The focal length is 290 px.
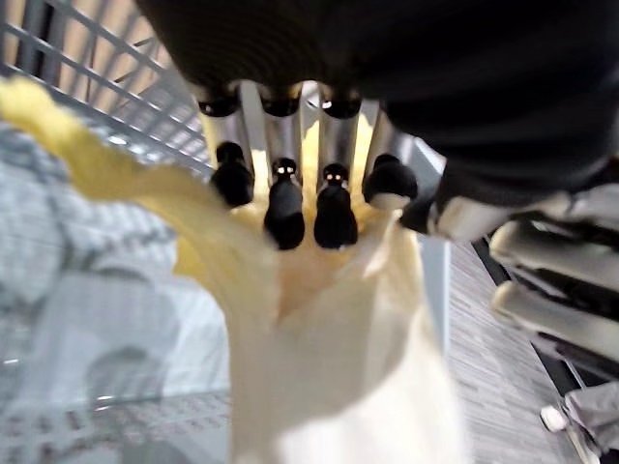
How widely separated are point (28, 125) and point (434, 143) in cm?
15.4

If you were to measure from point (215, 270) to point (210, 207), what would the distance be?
0.022 metres

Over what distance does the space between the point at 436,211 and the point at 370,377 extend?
64 mm

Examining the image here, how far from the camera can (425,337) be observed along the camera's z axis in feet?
0.396

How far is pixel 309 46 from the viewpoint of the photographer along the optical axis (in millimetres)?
53

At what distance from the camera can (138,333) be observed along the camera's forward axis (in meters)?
0.218

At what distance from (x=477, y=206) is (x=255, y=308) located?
77 millimetres

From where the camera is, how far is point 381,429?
106 millimetres

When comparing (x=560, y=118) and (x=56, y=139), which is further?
(x=56, y=139)

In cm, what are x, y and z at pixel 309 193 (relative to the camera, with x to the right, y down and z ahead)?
(-0.4, -2.1, 13.1)

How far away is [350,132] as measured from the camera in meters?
0.098

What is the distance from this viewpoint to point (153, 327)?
0.221 meters

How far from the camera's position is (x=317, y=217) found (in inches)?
4.19

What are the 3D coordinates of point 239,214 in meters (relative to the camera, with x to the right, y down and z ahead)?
(-0.029, -0.010, 0.107)

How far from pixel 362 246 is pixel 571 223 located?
0.101 metres

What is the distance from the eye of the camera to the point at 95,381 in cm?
19.7

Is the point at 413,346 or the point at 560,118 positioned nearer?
the point at 560,118

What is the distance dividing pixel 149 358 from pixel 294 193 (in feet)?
0.642

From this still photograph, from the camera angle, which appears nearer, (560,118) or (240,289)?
(560,118)

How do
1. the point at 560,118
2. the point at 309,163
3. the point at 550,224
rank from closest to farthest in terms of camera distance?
the point at 560,118
the point at 550,224
the point at 309,163

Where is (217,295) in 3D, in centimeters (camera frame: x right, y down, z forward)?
(-3.7, 2.0, 10.8)

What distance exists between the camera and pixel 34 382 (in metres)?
0.155

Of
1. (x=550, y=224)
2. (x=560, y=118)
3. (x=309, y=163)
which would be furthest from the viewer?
(x=309, y=163)
